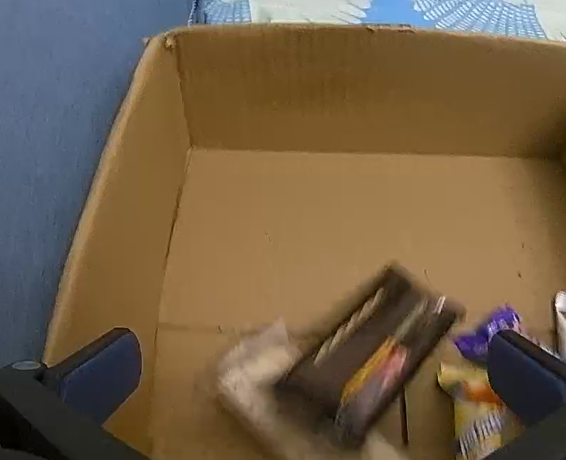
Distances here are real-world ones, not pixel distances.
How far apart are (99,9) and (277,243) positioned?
186 mm

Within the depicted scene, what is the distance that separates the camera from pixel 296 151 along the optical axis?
1.187 feet

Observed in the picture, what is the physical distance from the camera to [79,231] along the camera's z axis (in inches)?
8.27

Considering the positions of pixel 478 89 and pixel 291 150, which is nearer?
pixel 478 89

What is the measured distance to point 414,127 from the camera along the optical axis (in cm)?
33.8

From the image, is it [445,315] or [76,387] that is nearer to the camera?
[76,387]

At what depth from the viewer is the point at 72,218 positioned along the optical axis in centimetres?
22.3

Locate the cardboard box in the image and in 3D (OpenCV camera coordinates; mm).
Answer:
(389,99), at (66, -81, 321)

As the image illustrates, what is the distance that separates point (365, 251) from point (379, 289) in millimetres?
42

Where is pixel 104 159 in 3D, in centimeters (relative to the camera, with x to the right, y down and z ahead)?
(-8.1, -3.1, 23.2)

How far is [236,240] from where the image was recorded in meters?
0.325

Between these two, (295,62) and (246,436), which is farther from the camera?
(295,62)

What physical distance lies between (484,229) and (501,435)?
0.141 meters

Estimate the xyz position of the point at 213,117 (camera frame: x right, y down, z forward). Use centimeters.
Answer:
(-4.6, -7.3, 34.3)

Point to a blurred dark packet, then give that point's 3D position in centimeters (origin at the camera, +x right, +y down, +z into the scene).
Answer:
[375,365], at (4.2, 6.2, 23.7)

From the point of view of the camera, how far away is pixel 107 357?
0.120 meters

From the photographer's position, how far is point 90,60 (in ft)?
0.906

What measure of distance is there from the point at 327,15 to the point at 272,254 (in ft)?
0.984

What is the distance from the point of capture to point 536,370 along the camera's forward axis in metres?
0.105
